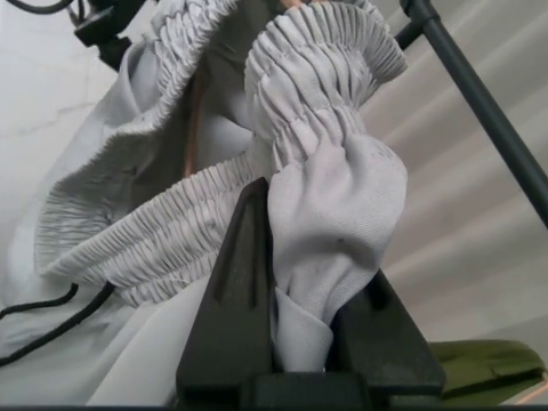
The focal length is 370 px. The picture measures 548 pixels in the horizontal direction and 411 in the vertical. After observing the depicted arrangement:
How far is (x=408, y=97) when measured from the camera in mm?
1272

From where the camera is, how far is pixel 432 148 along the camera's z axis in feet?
3.933

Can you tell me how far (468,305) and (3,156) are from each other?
4.915ft

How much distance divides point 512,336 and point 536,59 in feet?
2.331

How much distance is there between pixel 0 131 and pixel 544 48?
1642mm

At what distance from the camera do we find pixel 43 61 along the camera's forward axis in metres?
1.450

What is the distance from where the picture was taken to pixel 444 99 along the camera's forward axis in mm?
1167

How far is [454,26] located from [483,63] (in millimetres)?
154

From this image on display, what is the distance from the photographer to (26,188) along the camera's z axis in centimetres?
115.0

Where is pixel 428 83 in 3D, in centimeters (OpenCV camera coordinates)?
(50.2, -39.5, 121.7)

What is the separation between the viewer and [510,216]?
98.9cm

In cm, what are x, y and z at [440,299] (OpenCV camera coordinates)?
(48.4, 27.5, 109.5)

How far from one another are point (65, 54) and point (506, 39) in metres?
1.636

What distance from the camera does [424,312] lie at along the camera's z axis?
1122 millimetres

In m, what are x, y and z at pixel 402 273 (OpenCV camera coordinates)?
(0.411, 0.218, 1.200)

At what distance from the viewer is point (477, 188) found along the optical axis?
1070mm

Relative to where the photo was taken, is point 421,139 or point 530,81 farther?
point 421,139

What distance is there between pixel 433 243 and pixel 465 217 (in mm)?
121

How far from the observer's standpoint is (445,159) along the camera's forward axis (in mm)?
1163

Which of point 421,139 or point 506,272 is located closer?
point 506,272
